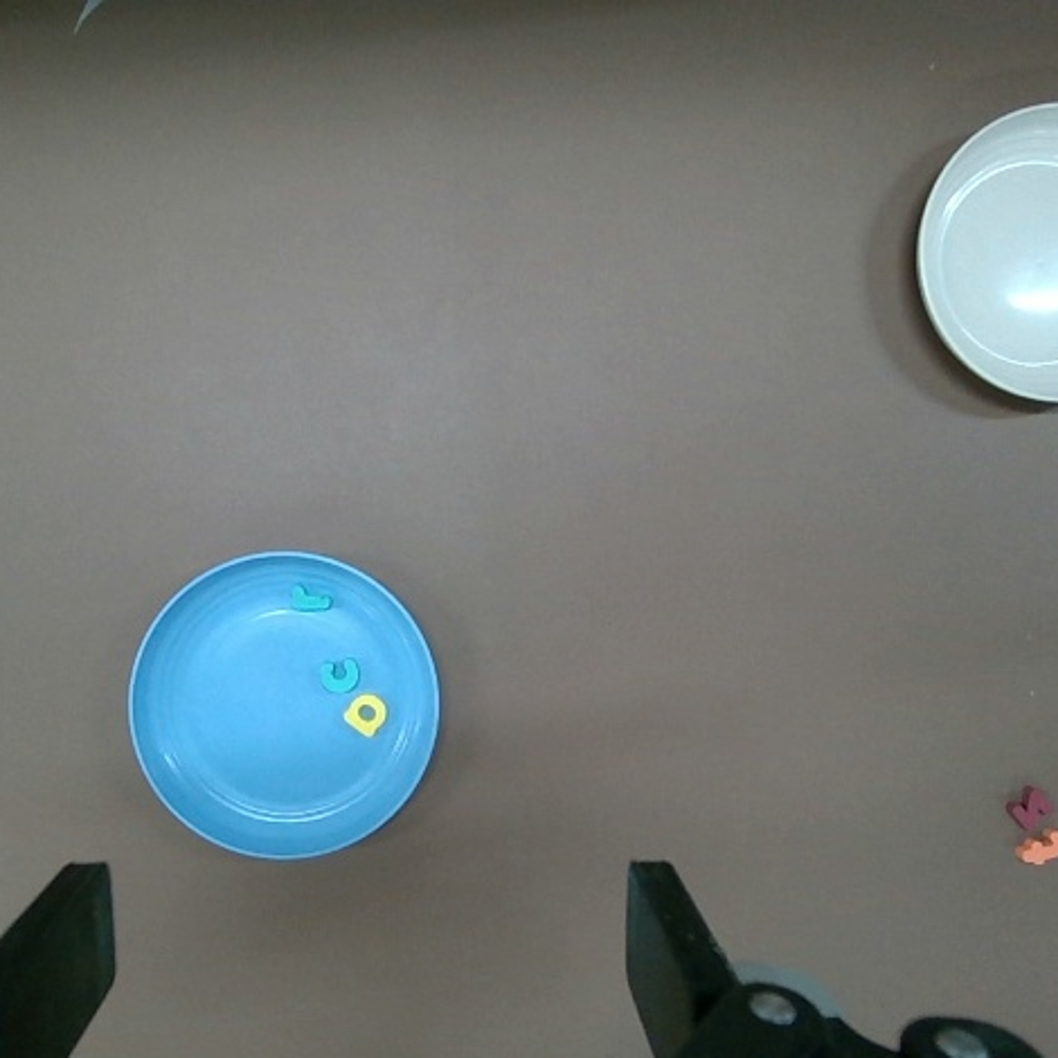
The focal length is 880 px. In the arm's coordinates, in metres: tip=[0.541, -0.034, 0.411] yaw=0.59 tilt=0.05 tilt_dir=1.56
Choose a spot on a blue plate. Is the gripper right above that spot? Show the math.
Blue plate: pixel (282, 680)
Where the gripper would land: (395, 619)
Error right in the picture ≈ -0.075 m
Error up in the picture ≈ -0.040 m
Picture right, in the arm's axes = (cos(yaw), sin(yaw)) = (cos(0.59), sin(0.59)) = (0.831, 0.556)
Picture up, in the arm's axes = (-sin(yaw), cos(yaw)) = (-0.556, 0.831)
Move = error right · picture right + error up · picture up = -0.075 · (0.831, 0.556) + (-0.040) · (-0.556, 0.831) = (-0.040, -0.075) m
Target = tip + move = (0.541, -0.034) + (-0.040, -0.075) = (0.501, -0.109) m
Distance to move = √((-0.040)² + (-0.075)²) = 0.085 m
Lined up (within 0.02 m)? 0.085 ≥ 0.02, so no
